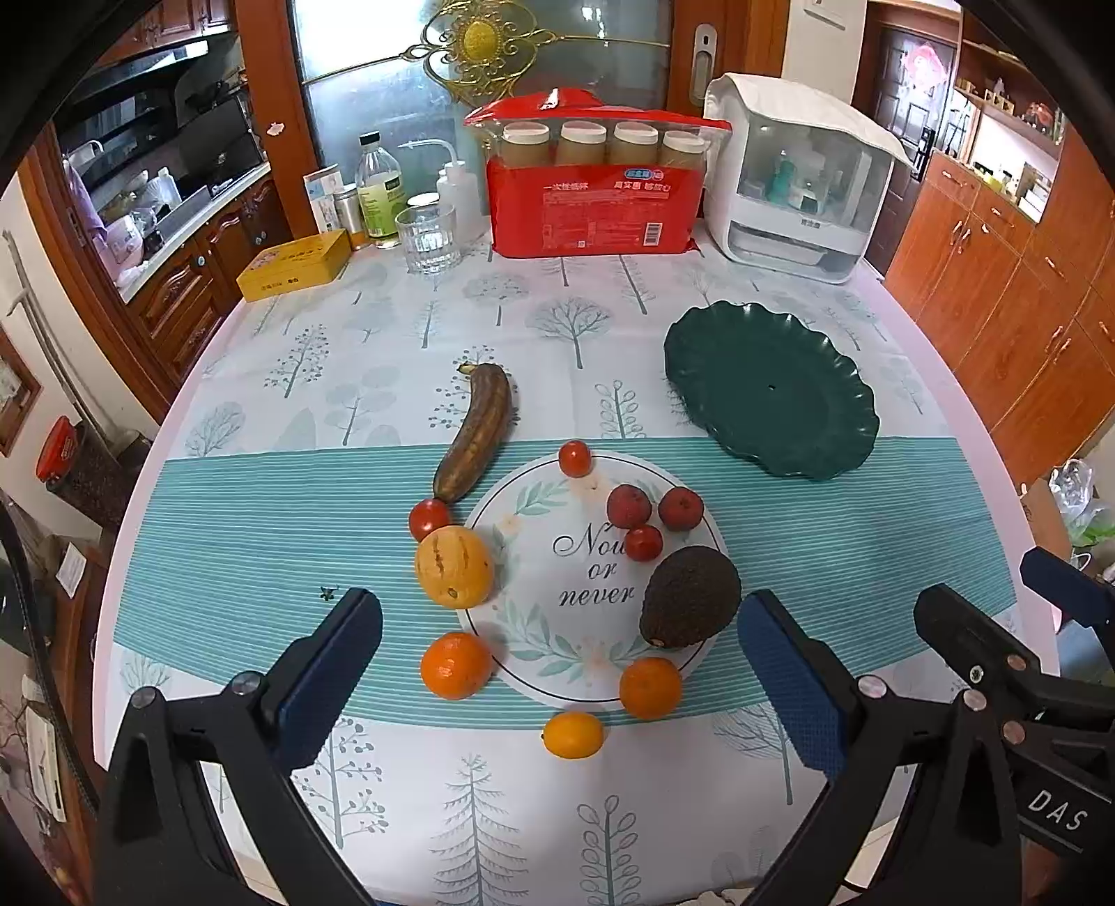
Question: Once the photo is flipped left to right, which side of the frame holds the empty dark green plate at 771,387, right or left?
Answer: left

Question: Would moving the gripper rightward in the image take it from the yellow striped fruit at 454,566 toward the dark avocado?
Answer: yes

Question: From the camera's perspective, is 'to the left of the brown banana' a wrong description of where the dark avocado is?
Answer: yes

